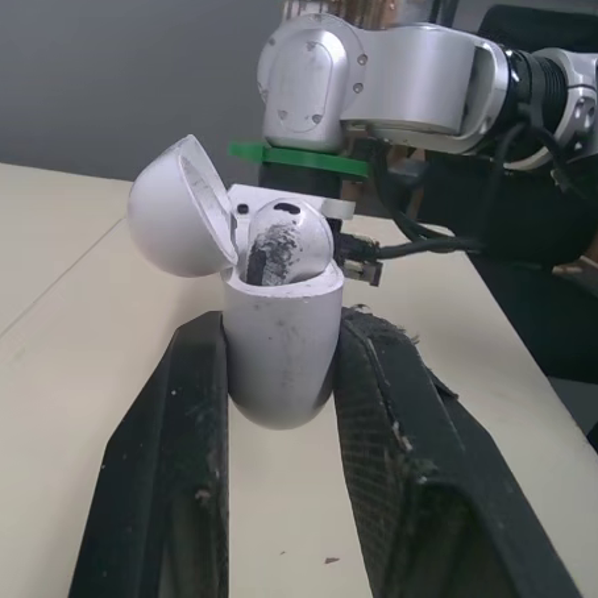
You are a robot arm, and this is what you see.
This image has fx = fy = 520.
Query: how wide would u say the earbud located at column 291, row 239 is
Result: About 1.3 cm.
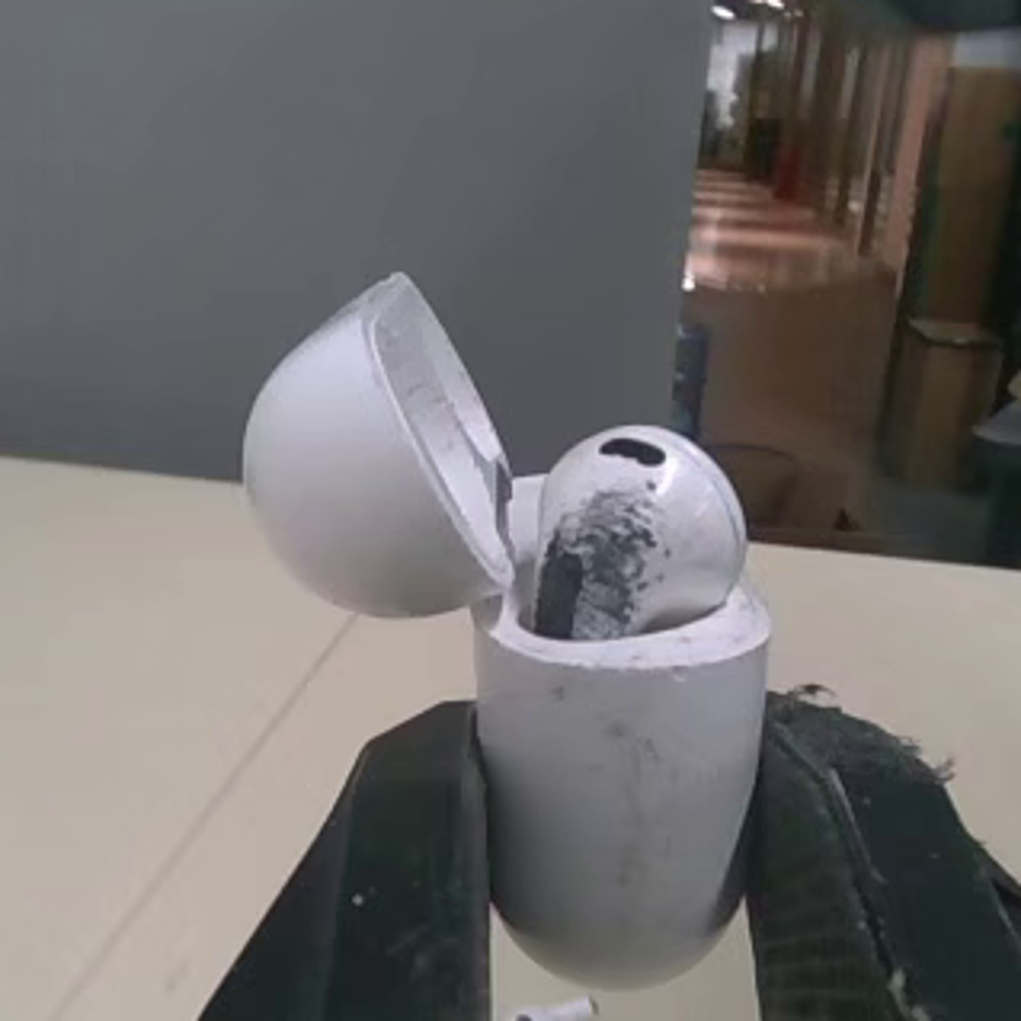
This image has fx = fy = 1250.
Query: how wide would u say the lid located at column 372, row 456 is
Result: About 1.7 cm.
